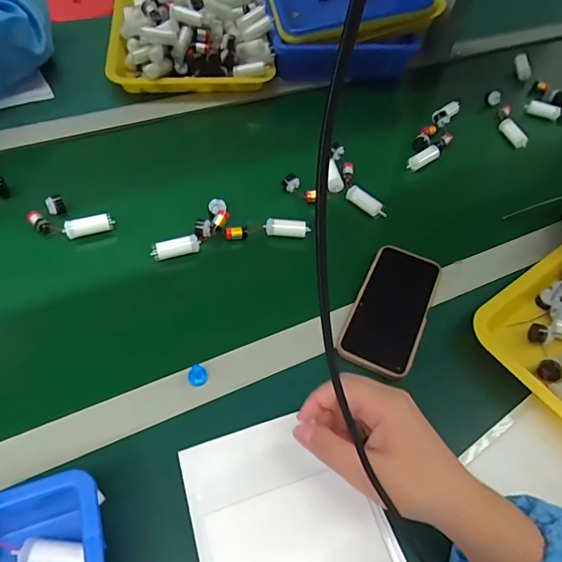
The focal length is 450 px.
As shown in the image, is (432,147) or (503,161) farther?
(503,161)

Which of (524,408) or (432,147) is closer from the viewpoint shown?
(524,408)

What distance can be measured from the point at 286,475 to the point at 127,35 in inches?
29.55

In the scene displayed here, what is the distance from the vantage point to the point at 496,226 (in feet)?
2.207

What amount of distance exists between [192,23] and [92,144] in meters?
0.268

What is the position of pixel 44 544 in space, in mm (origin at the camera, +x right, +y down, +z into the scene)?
(-177, 196, 333)

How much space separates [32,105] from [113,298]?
0.360 m

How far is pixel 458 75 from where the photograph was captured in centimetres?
83.4

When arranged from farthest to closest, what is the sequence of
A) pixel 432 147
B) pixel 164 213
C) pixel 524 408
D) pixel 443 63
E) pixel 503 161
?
pixel 443 63, pixel 503 161, pixel 432 147, pixel 164 213, pixel 524 408

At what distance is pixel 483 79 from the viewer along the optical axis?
2.727ft

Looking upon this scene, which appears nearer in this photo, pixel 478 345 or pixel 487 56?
pixel 478 345

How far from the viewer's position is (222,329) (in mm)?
580

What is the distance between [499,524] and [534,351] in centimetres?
22.8

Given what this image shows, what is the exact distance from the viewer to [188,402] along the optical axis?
44.5 centimetres

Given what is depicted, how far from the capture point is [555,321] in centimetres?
49.2

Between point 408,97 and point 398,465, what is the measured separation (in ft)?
2.513

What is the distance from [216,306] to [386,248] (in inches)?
8.86

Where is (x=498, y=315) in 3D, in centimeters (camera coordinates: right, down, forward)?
(23.3, 3.7, 47.8)

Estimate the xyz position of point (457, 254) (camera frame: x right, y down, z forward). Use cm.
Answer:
(30.3, -4.5, 76.4)

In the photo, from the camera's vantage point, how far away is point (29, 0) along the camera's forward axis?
689 millimetres

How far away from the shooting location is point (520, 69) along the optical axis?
854mm

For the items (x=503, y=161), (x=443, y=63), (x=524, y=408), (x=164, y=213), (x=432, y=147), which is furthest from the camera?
(x=443, y=63)

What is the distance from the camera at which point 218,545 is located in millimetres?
354
